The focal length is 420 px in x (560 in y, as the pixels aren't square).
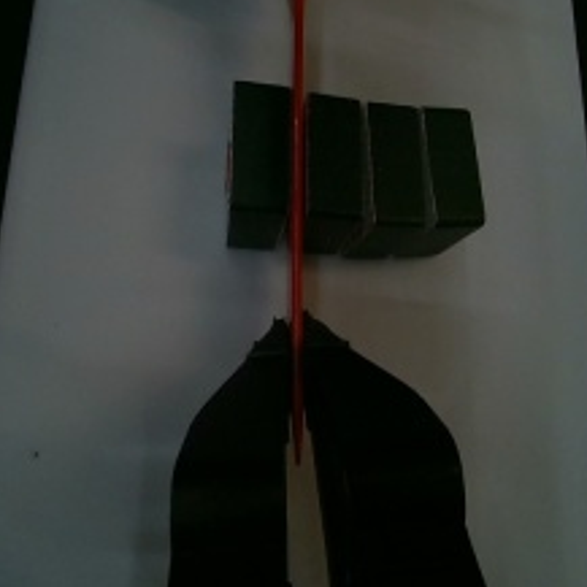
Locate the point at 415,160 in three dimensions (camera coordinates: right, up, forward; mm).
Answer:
(41, 34, 143)

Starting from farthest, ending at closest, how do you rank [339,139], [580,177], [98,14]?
[580,177] → [98,14] → [339,139]

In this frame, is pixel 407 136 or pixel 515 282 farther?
pixel 515 282

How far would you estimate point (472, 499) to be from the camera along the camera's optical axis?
170 mm

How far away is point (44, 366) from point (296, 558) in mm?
105

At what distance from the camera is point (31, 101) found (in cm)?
15.7

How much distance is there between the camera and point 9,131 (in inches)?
6.05

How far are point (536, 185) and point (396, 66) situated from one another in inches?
3.07

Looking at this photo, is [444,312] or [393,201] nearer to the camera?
[393,201]

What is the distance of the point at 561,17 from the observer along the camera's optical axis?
8.34 inches

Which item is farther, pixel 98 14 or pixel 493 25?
pixel 493 25

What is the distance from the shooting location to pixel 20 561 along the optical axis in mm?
137

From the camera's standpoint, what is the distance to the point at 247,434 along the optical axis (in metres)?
0.080

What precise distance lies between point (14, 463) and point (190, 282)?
0.076 m

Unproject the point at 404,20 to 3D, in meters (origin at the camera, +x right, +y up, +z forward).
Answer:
(0.052, 0.096, 0.194)

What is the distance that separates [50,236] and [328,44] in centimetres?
13.1

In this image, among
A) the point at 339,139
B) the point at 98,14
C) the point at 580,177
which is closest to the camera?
the point at 339,139

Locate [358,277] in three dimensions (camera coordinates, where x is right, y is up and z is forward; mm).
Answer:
(27, 5, 173)

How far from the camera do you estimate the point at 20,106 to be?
15.6 cm

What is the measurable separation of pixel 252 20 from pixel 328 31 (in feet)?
0.112

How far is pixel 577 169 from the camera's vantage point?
20.2 cm

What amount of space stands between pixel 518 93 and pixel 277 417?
0.185 metres

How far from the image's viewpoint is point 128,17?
169mm
